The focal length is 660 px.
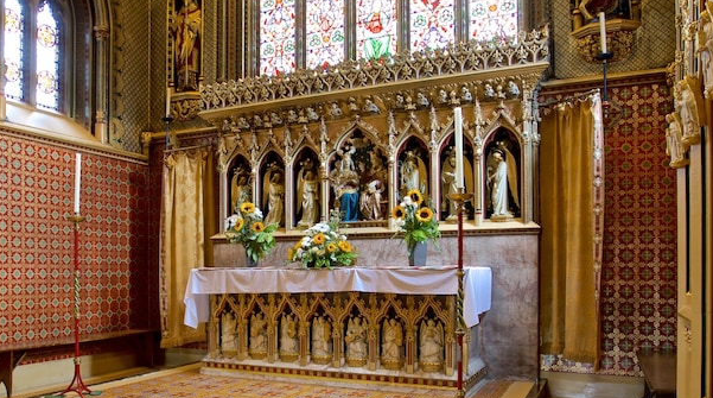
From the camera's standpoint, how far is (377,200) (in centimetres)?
889

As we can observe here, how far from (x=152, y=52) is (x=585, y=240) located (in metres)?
7.43

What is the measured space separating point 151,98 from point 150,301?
3.39 m

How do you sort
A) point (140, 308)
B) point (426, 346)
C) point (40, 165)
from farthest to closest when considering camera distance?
point (140, 308) → point (40, 165) → point (426, 346)

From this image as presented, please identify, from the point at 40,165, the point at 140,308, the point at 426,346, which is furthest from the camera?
the point at 140,308

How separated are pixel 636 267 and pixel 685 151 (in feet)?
10.2

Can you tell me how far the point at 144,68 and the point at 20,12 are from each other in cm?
216

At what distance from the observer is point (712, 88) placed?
11.3 feet

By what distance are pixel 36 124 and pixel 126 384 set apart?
3.98m

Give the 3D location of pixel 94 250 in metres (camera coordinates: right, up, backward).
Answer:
(-3.90, -0.76, -9.45)

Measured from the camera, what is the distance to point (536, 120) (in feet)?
26.8

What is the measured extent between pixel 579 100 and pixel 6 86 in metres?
7.54

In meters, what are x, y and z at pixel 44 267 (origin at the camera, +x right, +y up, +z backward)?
(-4.24, -0.93, -8.59)

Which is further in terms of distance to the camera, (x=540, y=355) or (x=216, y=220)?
(x=216, y=220)

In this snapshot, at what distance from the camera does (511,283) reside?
7.96 meters

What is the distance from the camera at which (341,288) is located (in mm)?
7248

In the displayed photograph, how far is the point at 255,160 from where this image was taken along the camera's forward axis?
31.3ft

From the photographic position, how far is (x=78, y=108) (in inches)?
387

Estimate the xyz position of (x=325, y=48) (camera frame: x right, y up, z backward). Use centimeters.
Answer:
(-49, 228, -997)

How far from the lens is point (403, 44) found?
370 inches

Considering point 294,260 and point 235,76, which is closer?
point 294,260

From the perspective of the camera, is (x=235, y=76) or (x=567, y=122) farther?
(x=235, y=76)

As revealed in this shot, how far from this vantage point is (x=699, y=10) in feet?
15.4
